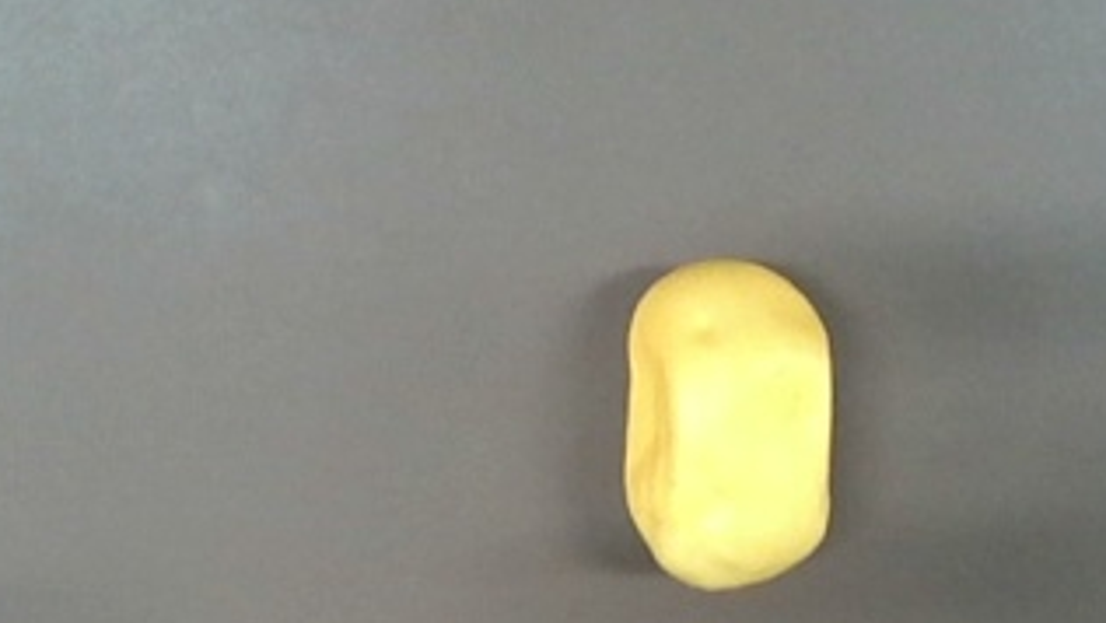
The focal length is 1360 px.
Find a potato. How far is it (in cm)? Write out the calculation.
Pixel: (729, 421)
Edges: (729, 260), (729, 589)
Apparent span = 589 − 260 = 329 px
Physical span ≈ 9.2 cm
Distance from the camera = focal length × physical span / apparent span = 1360 × 9.2 / 329 = 38.0 cm
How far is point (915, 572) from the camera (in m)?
0.427
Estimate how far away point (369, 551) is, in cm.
43.2
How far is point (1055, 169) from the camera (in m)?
0.395
